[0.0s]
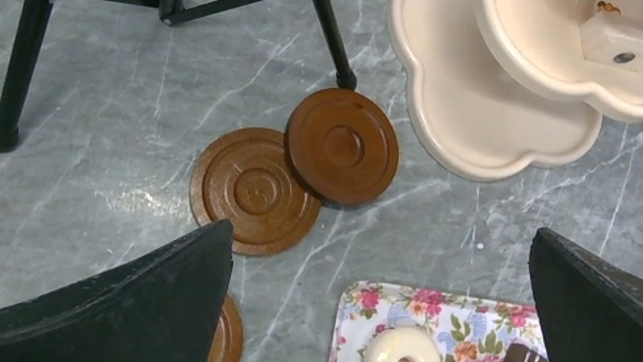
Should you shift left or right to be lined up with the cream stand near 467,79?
right
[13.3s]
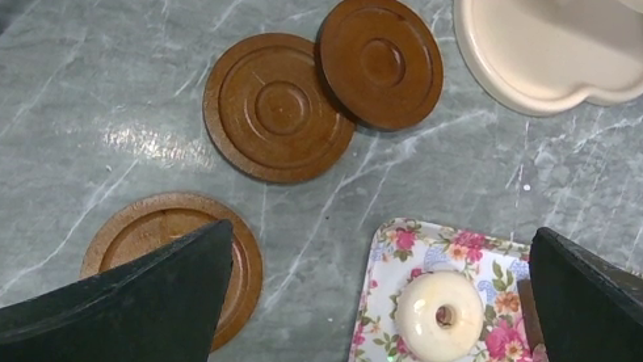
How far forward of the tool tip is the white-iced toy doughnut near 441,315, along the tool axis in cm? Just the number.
9
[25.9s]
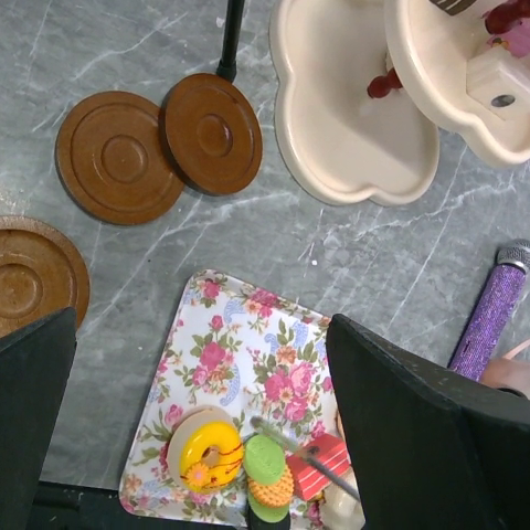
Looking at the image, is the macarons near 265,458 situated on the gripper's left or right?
right
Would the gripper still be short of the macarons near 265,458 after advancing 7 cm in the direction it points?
No
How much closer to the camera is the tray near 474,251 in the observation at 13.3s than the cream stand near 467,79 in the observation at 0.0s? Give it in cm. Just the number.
12
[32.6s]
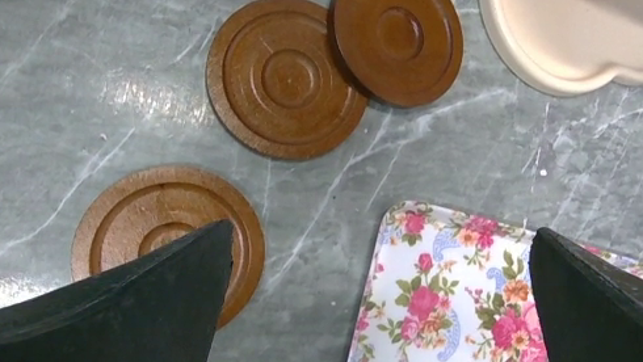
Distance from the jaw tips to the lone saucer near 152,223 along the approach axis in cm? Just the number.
9
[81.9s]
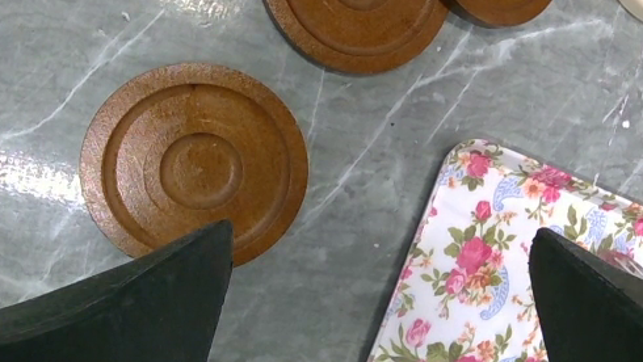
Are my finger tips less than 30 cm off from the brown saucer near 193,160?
Yes
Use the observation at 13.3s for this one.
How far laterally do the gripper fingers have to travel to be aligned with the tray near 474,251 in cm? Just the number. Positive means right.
+7
